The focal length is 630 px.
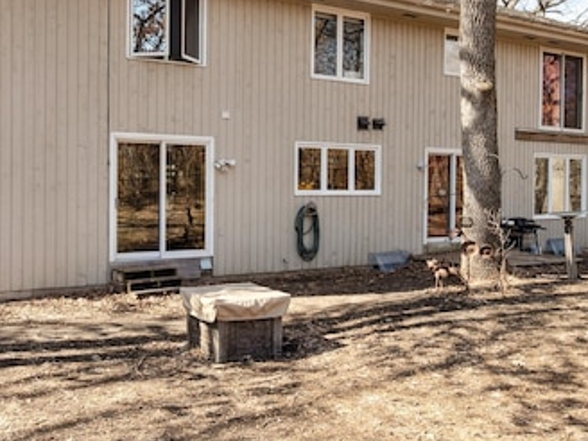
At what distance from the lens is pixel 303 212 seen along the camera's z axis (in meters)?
10.7

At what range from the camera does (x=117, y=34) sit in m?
8.68

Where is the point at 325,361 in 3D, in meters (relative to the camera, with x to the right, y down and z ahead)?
(0.24, 1.15, 5.30)

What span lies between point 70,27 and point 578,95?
12042 mm

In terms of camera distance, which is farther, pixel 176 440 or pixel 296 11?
pixel 296 11

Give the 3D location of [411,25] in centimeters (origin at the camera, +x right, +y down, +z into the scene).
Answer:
(218, -370, 1228)

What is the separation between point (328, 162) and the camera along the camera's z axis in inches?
442

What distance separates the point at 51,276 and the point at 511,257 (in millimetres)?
7808

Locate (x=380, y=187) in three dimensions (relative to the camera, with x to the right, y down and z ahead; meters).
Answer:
(1.55, -0.62, 11.89)

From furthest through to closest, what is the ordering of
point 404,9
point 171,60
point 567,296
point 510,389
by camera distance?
point 404,9
point 171,60
point 567,296
point 510,389

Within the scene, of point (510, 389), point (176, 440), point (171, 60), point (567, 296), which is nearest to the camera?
point (176, 440)

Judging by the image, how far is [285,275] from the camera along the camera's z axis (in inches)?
415

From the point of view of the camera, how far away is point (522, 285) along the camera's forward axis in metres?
8.26

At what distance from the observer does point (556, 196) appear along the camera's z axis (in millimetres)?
15198

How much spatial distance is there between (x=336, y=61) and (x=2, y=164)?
6.10 metres

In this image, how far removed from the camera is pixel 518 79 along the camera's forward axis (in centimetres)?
1423

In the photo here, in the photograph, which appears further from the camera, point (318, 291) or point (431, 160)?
point (431, 160)

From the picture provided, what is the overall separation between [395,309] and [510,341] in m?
1.57

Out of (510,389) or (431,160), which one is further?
(431,160)

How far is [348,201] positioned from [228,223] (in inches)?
98.7

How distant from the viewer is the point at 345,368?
16.7 ft

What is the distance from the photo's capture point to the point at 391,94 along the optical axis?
12.0m

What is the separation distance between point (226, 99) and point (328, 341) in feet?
16.9
